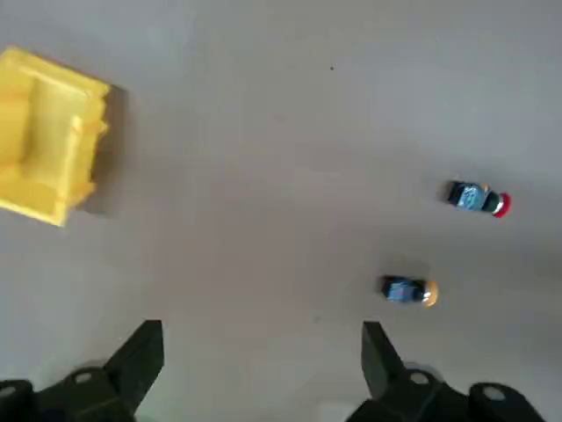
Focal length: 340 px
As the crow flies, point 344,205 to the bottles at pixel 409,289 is 175 mm.
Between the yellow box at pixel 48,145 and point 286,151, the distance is 322 mm.
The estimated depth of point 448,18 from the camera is 431 mm.
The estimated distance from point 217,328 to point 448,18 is 563 mm.
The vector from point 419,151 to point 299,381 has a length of 448 mm.
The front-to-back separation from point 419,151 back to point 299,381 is 133 mm.
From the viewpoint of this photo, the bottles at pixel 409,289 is 540 mm away.
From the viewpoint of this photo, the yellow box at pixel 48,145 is 455 mm away.
